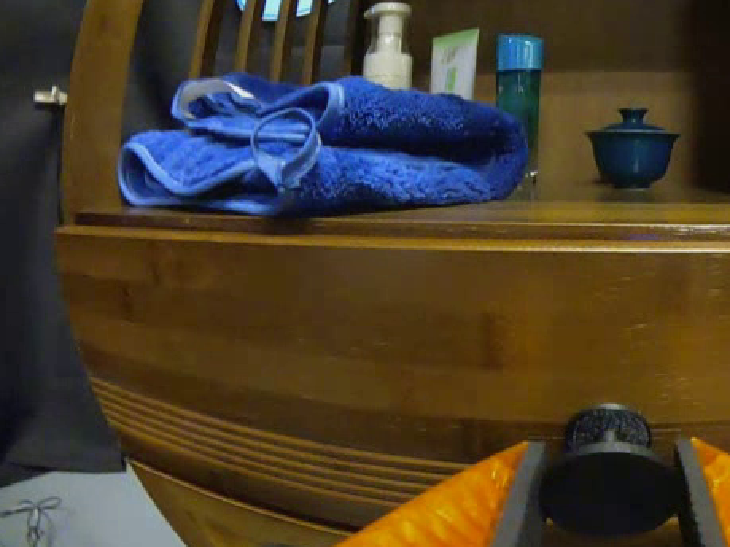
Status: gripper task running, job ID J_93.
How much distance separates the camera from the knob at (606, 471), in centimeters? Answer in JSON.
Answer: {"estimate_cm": 11.1}
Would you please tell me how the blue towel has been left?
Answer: The blue towel is folded and lying on the wooden surface.
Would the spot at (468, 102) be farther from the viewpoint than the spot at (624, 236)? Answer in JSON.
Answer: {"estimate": true}
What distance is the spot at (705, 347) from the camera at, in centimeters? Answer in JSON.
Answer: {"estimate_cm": 12.9}
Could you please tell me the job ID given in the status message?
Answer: The job ID is J_93.
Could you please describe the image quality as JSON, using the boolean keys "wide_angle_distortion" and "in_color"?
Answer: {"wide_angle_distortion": true, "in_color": true}
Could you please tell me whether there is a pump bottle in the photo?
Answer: Yes, there is.
